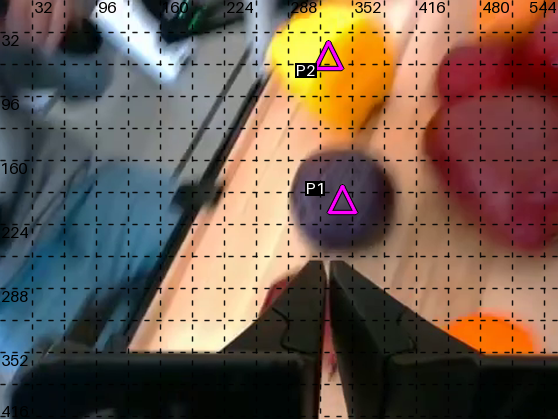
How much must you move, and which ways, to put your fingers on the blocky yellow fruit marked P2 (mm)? Travel 11 millimeters right, 64 millimeters up and 148 millimeters forward.
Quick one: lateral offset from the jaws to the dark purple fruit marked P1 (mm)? 15 millimeters right or so.
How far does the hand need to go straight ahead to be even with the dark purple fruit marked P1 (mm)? 87 millimeters along the approach axis.
